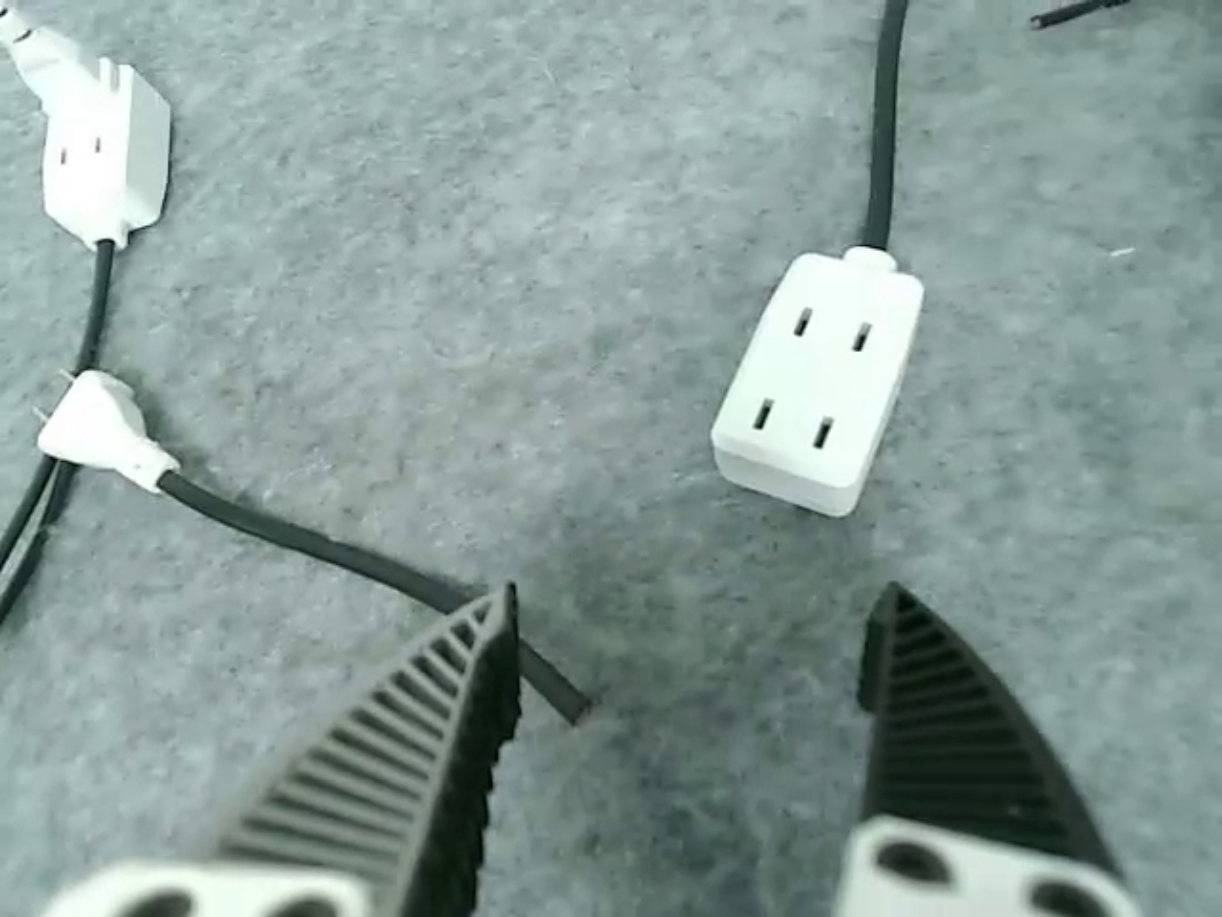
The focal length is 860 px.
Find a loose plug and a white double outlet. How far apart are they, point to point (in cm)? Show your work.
Loose plug: pixel (98, 425), depth ≈ 19.2 cm
White double outlet: pixel (820, 383), depth ≈ 15.1 cm
Gap across the image ≈ 15.1 cm
Depth gap = 19.2 - 15.1 = 4.1 cm
Total distance = √(gap across the image² + depth gap²) = √(15.1² + 4.1²) = 15.6 cm
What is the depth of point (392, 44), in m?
0.226
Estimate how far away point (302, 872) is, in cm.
7.6
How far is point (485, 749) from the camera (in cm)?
10.5
